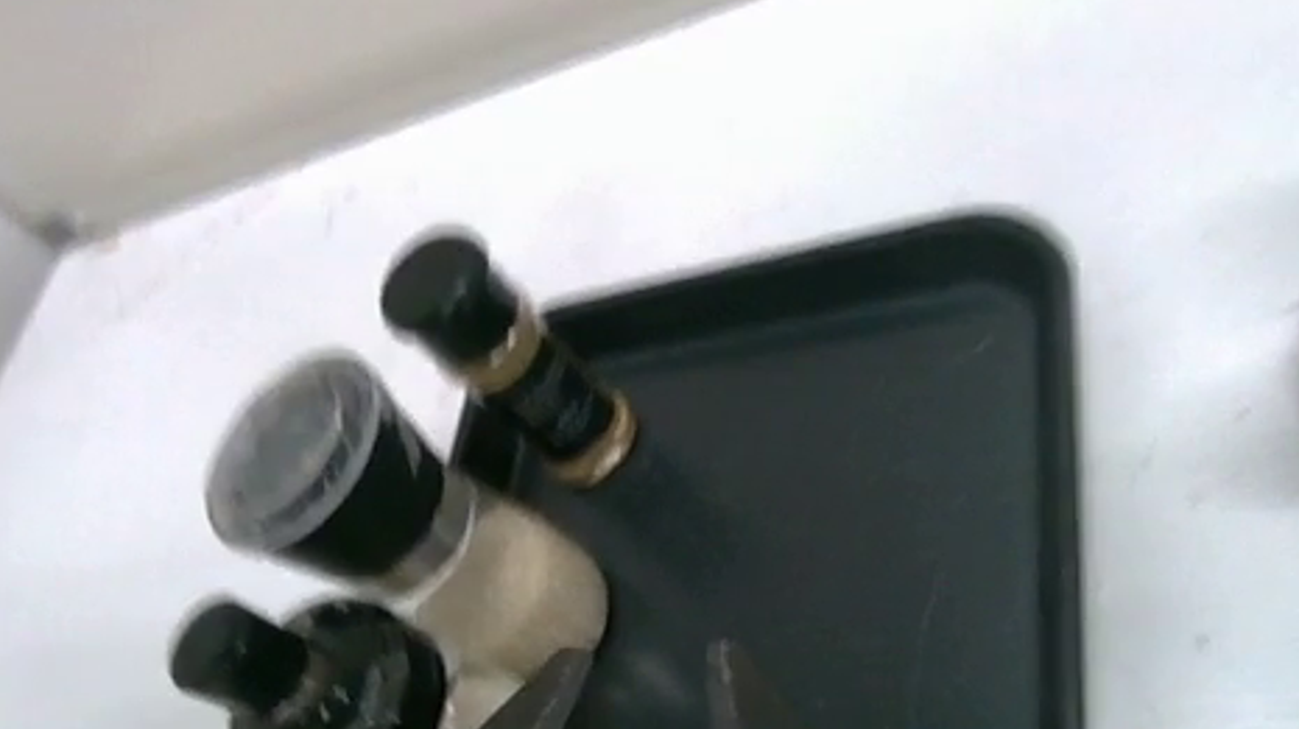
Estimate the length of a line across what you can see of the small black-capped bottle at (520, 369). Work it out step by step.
Real size ≈ 11.2 cm
Opposite edges: (403, 252), (617, 466)
Apparent size = √((617 - 403)² + (466 - 252)²) = 303 px
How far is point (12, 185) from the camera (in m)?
0.786
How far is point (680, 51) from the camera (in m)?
0.543
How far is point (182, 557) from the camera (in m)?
0.538
